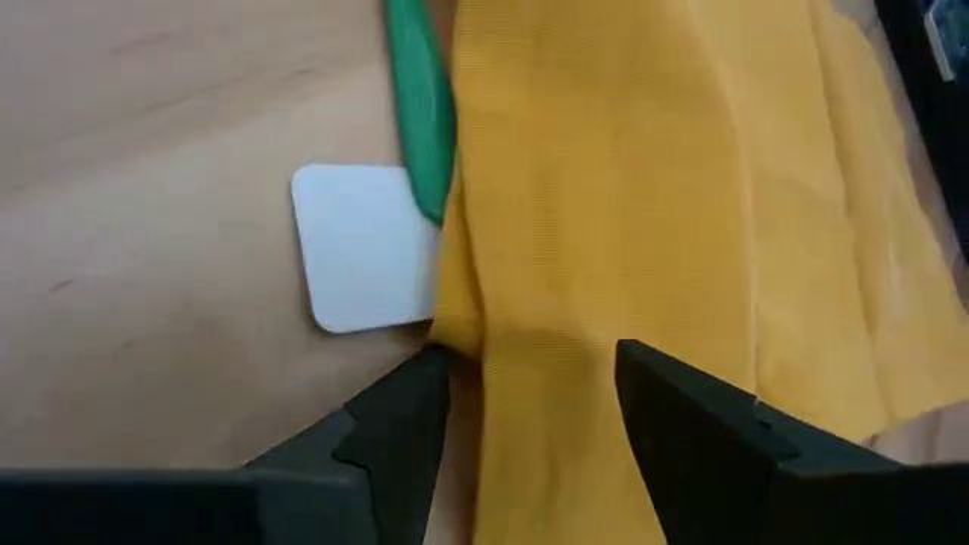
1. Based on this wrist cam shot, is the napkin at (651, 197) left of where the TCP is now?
no
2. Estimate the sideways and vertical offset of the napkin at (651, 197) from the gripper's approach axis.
Move 1.4 in right and 1.1 in up.
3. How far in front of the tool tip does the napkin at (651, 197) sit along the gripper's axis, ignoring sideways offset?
Around 1.6 in to go.
